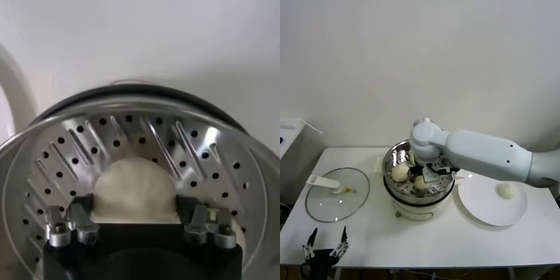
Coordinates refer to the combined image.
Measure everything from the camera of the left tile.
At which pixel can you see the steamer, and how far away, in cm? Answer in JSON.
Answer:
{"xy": [222, 179], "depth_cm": 25.6}

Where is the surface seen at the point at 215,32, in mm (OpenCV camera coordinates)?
(104, -149, 353)

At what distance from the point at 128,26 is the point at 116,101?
216 millimetres

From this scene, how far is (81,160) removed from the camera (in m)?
0.245

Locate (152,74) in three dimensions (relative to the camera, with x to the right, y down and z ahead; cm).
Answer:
(1.7, -9.6, 36.6)

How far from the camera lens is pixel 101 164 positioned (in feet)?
0.808

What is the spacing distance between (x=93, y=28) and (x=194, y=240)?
302 millimetres

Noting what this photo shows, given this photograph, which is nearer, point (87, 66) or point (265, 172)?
point (265, 172)

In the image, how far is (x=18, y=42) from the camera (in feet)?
1.106

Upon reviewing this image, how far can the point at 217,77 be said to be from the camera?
1.226 feet

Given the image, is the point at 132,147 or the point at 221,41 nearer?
the point at 132,147

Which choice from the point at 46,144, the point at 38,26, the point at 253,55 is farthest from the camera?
the point at 253,55

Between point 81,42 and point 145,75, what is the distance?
10.2 centimetres

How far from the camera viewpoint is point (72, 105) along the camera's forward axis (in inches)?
7.86

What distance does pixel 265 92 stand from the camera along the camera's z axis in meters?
0.386

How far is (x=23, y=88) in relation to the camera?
35.8cm

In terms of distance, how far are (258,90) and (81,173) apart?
294mm

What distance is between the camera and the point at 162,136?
239 millimetres
